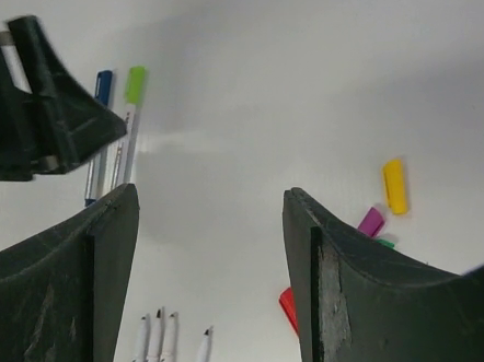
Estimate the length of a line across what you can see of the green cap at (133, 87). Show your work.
Physical span ≈ 3.9 cm
Opposite edges: (131, 103), (138, 66)
Span in the image = √((138 - 131)² + (103 - 66)²) = 38 px
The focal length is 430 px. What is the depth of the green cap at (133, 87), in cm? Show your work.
Depth = focal length × physical span / span in the image = 430 × 3.9 / 38 = 44.1 cm
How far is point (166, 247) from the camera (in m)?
0.37
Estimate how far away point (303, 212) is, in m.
0.11
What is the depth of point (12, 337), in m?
0.06
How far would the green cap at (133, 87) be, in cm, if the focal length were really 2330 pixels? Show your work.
Depth = focal length × physical span / span in the image = 2330 × 3.9 / 38 = 239.1 cm
